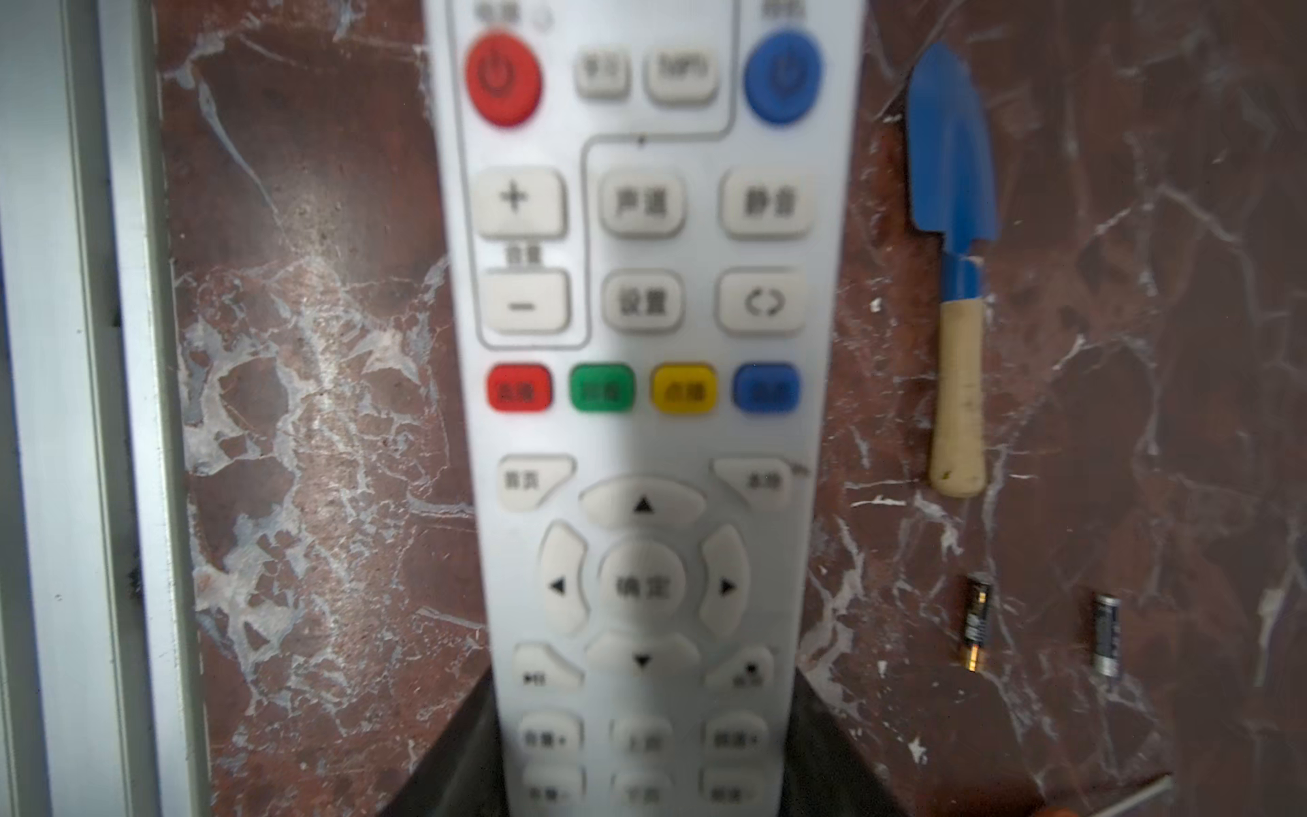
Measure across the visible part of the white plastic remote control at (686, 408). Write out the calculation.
Real size ≈ 4.6 cm
Edges: (465, 408), (822, 408)
Size in the image = 822 - 465 = 357 px
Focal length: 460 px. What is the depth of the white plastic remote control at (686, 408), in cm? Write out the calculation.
Depth = focal length × real size / size in the image = 460 × 4.6 / 357 = 5.9 cm
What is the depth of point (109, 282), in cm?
15.6
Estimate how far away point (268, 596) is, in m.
0.17
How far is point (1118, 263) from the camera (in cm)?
26.9
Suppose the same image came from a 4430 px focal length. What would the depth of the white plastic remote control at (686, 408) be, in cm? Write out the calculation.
Depth = focal length × real size / size in the image = 4430 × 4.6 / 357 = 57.1 cm
